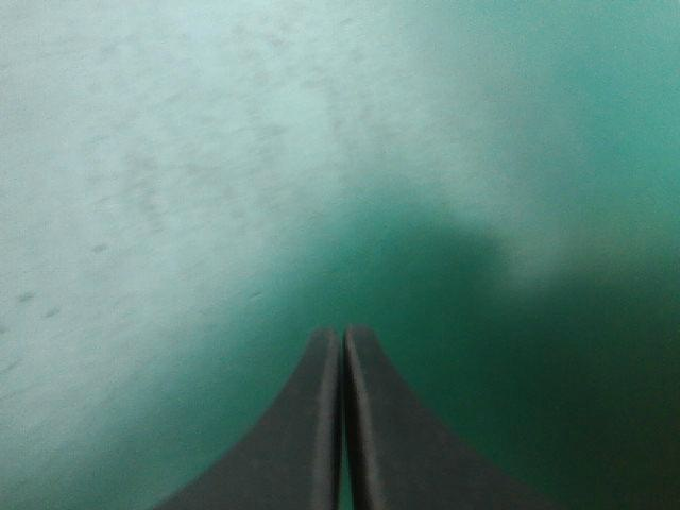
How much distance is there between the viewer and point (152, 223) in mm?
238

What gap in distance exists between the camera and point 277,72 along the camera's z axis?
1.013ft

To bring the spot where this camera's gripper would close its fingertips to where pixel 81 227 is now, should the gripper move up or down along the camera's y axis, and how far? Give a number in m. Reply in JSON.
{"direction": "up", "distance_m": 0.032}

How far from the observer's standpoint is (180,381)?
0.218 m

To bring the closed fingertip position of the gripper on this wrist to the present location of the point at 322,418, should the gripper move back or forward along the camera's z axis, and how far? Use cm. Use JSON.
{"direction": "back", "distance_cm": 3.9}

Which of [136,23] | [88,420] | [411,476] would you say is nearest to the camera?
[411,476]

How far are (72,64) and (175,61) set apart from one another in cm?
5.0

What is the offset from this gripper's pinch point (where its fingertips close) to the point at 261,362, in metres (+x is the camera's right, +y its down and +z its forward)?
(-0.035, 0.029, 0.118)

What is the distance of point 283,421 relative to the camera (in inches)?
3.12

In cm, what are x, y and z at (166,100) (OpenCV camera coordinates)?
(-8.5, -6.5, 26.5)

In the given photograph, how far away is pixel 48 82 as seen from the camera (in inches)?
9.30

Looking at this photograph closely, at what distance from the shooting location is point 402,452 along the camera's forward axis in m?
0.070

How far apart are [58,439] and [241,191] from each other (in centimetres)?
13.2

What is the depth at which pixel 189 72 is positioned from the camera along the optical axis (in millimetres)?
278

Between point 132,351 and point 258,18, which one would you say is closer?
point 132,351

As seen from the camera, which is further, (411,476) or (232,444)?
(232,444)

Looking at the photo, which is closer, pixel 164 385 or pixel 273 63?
pixel 164 385

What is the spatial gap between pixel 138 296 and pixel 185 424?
56mm

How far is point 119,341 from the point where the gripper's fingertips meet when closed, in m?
0.129

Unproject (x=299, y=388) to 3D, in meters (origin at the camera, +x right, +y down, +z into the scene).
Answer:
(-0.006, 0.027, 0.089)

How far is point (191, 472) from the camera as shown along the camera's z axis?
0.680 ft

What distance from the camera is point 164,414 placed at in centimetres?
21.1

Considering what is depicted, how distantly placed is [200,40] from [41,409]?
19.8 cm

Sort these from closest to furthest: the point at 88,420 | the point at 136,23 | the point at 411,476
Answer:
the point at 411,476 → the point at 88,420 → the point at 136,23

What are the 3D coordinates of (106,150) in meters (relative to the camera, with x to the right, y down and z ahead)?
(-0.103, -0.036, 0.239)

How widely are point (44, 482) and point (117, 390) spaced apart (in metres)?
0.037

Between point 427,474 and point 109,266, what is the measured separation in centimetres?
19.0
